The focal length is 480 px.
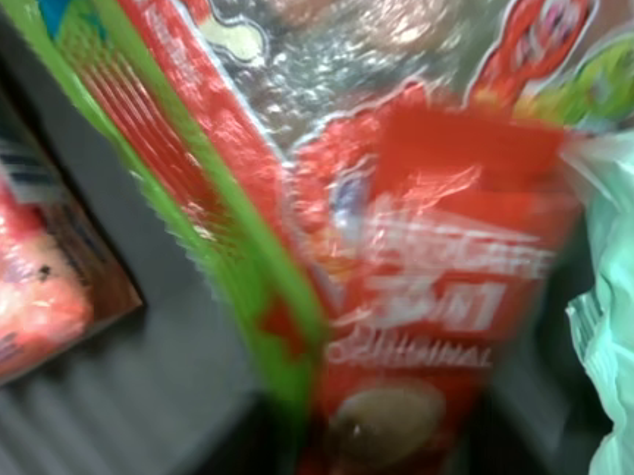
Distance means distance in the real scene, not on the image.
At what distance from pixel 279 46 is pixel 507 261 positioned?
0.159 ft

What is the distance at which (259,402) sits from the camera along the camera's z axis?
8.6cm

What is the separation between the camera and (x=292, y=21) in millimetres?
76

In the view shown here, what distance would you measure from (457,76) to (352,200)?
0.03 m

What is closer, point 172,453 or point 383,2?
point 383,2

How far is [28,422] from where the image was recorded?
12.3 centimetres

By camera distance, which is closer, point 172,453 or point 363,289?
point 363,289

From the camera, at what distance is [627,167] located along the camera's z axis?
0.217ft

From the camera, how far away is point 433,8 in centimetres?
7.4

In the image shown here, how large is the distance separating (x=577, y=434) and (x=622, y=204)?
6.2cm

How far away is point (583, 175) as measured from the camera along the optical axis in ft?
0.23

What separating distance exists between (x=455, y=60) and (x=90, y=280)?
81 mm

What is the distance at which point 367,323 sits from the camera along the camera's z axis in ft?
0.23

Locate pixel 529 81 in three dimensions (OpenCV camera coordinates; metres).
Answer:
(0.036, -0.026, 0.077)

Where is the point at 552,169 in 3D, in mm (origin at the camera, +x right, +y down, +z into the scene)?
(35, -10, 67)

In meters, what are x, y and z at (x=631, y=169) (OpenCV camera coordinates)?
(0.047, -0.010, 0.066)

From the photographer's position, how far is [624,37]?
7.4cm

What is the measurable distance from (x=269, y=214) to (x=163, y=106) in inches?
0.97

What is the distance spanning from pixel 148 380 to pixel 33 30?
0.248ft

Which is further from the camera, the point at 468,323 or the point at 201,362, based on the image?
the point at 201,362

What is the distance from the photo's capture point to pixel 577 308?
0.262 feet
